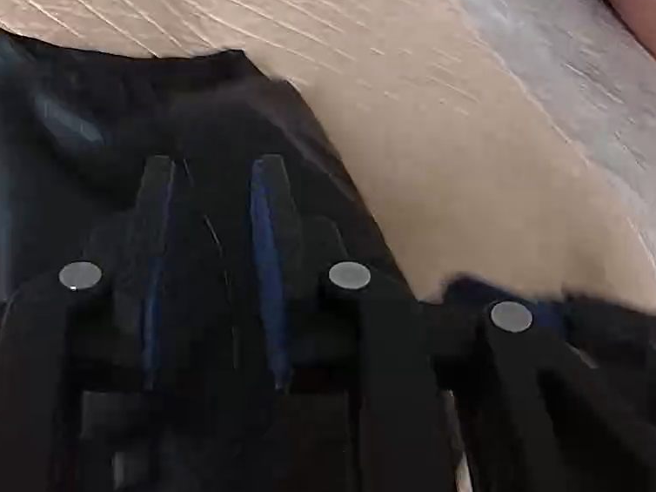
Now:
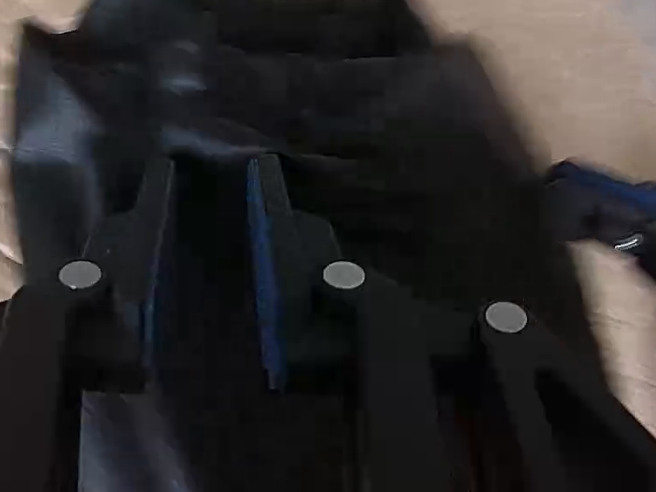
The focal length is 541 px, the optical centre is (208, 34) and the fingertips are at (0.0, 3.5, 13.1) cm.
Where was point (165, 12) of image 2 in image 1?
[30, 69]
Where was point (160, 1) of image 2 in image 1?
[25, 61]
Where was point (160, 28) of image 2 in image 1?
[28, 81]
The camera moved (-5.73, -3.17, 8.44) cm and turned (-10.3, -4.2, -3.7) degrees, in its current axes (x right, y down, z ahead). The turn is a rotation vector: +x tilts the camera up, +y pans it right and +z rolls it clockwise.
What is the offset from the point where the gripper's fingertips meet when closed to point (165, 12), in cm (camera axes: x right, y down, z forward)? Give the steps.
Match in image 1: (30, 69)
Lens distortion: too large to triangulate
Estimated depth ~ 19.5 cm
Right of the camera = (x - centre x) * depth / focal length = (165 - 208) * 19.5 / 541 = -1.5 cm
Down from the camera = (y - centre y) * depth / focal length = (12 - 34) * 19.5 / 541 = -0.8 cm
Offset = (right, down, depth) - fingertips = (-1.5, -0.8, 19.5) - (0.0, 3.5, 13.1) = (-1.5, -4.3, 6.4) cm
If I closed now, would that point be between the fingertips? no
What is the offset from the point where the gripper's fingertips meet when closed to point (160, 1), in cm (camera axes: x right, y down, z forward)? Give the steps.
Match in image 1: (25, 61)
Lens distortion: too large to triangulate
Estimated depth ~ 19.7 cm
Right of the camera = (x - centre x) * depth / focal length = (160 - 208) * 19.7 / 541 = -1.7 cm
Down from the camera = (y - centre y) * depth / focal length = (1 - 34) * 19.7 / 541 = -1.2 cm
Offset = (right, down, depth) - fingertips = (-1.7, -1.2, 19.7) - (0.0, 3.5, 13.1) = (-1.7, -4.7, 6.6) cm
If I closed now, would that point be between the fingertips? no
